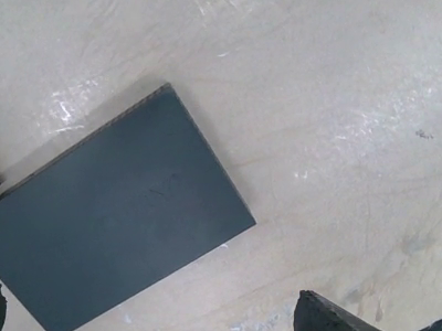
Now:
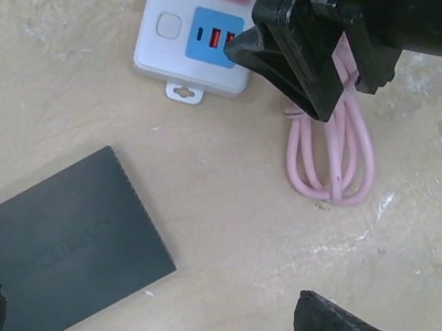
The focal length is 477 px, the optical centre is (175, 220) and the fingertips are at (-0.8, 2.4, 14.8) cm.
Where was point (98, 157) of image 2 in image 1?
[157, 99]
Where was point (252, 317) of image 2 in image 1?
[337, 261]
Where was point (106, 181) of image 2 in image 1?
[169, 128]
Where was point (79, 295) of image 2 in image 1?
[148, 258]
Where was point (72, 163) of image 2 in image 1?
[126, 108]
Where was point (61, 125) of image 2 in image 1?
[108, 59]
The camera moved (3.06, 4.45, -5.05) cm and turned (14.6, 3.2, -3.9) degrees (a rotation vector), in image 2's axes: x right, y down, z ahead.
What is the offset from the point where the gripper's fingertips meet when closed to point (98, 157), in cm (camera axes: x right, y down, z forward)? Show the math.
Same point in image 1: (157, 99)
Lens distortion: small
Corrected for the turn = (157, 99) rotated by (-14.6, -3.2, 3.9) degrees = (135, 221)
Parallax in y = 221 - 157 = 64 px
Pixels from centre = 221 - 220 = 1 px
Depth = (focal length * move down - pixels from centre * move ahead) / parallax = (477 * 4.45 - 1 * (-5.05)) / 64 = (2122.65 - (-5.05)) / 64 = 2127.7 / 64 = 33.2 cm
Right of the camera = (x - centre x) * depth / focal length = (98 - 175) * 33.2 / 477 = -5.4 cm
Down from the camera = (y - centre y) * depth / focal length = (157 - 220) * 33.2 / 477 = -4.4 cm
Offset = (right, down, depth) - fingertips = (-5.4, -4.4, 33.2) - (-0.8, 2.4, 14.8) = (-4.6, -6.8, 18.4) cm
Between the fingers? no
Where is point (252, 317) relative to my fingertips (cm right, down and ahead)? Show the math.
Same point in image 1: (337, 261)
Lens distortion: small
Corrected for the turn = (337, 261) rotated by (-14.6, -3.2, 3.9) degrees = (309, 398)
Parallax in y = 398 - 317 = 81 px
Pixels from centre = 398 - 220 = 178 px
Depth = (focal length * move down - pixels from centre * move ahead) / parallax = (477 * 4.45 - 178 * (-5.05)) / 81 = (2122.65 - (-898.9)) / 81 = 3021.55 / 81 = 37.3 cm
Right of the camera = (x - centre x) * depth / focal length = (252 - 175) * 37.3 / 477 = 6.0 cm
Down from the camera = (y - centre y) * depth / focal length = (317 - 220) * 37.3 / 477 = 7.6 cm
Offset = (right, down, depth) - fingertips = (6.0, 7.6, 37.3) - (-0.8, 2.4, 14.8) = (6.8, 5.2, 22.5) cm
Between the fingers? no
